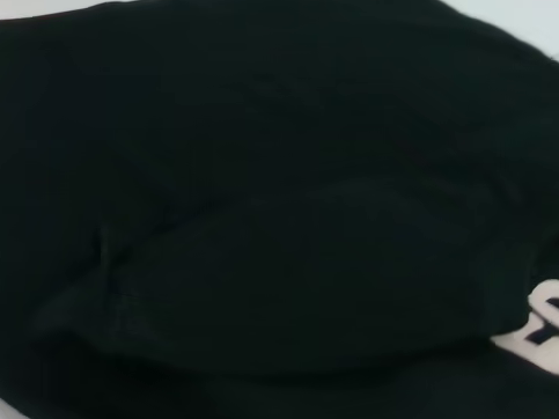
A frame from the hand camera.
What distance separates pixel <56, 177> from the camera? Measured from the camera, pixel <56, 177> is 13.2 inches away.
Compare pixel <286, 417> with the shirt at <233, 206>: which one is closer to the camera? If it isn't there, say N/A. Between pixel <286, 417> and the shirt at <233, 206>, the one closer to the camera is pixel <286, 417>.
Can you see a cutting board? No.
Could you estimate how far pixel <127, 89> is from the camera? Relative to the camera, pixel <127, 89> sits at a depth of 16.2 inches.
